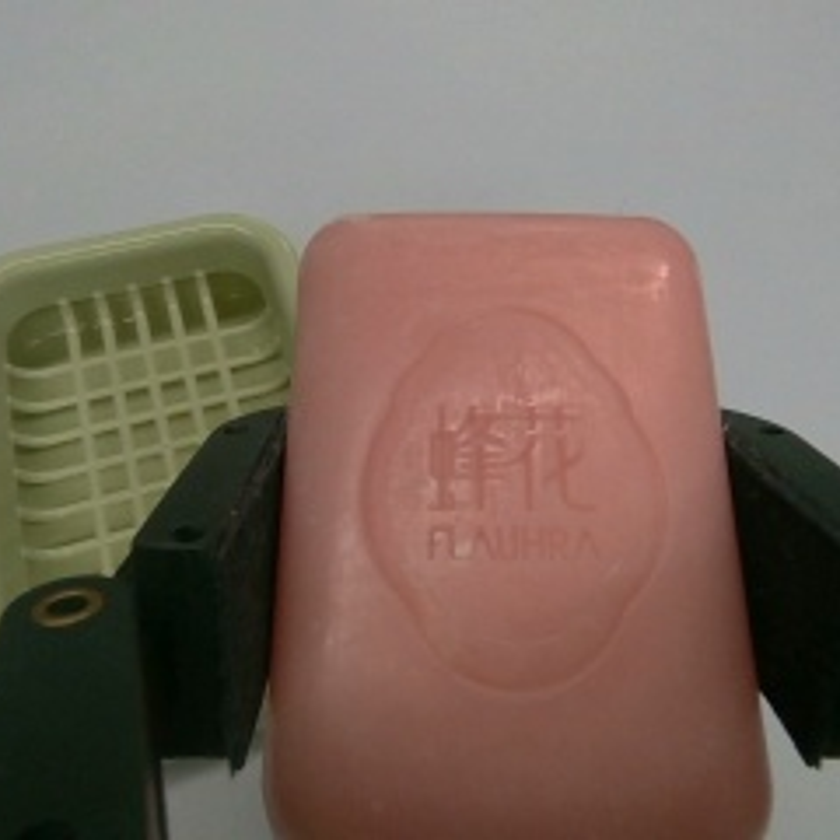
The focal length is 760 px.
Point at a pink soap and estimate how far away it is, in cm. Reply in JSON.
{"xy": [512, 691], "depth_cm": 7.4}
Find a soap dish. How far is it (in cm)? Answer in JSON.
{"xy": [117, 334], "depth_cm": 19.7}
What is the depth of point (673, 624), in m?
0.076
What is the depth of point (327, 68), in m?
0.279
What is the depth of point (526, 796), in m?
0.071
